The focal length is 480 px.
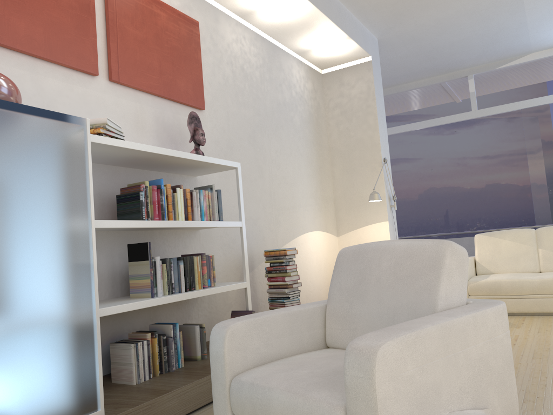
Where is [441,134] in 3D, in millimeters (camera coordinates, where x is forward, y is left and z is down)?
(13227, -4557, -2006)

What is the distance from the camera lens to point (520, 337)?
149 inches

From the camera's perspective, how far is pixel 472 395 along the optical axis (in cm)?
165

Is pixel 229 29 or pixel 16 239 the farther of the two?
pixel 229 29

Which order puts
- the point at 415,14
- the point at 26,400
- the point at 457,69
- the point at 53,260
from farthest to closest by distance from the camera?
1. the point at 457,69
2. the point at 415,14
3. the point at 53,260
4. the point at 26,400

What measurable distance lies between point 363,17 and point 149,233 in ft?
13.1

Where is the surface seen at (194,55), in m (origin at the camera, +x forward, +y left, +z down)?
(4.11, 0.70, -1.30)

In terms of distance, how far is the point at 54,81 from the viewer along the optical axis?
2944 mm

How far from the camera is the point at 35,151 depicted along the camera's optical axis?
2044mm

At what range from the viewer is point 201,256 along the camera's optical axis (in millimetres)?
3337

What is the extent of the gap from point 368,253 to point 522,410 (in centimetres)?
106

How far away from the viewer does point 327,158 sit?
6.38 meters

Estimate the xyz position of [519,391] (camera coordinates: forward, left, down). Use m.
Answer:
(2.56, -1.30, 0.98)

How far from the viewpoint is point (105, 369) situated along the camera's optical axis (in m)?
3.02

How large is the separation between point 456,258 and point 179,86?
9.00 feet

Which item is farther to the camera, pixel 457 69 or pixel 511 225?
pixel 511 225

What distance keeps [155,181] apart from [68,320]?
48.1 inches

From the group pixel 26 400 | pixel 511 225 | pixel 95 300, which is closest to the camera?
pixel 26 400

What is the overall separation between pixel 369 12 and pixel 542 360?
4.28 m

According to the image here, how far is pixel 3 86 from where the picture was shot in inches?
80.6

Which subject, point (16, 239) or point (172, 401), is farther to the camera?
point (172, 401)

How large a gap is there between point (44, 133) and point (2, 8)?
1103 millimetres

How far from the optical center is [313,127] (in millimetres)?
6109
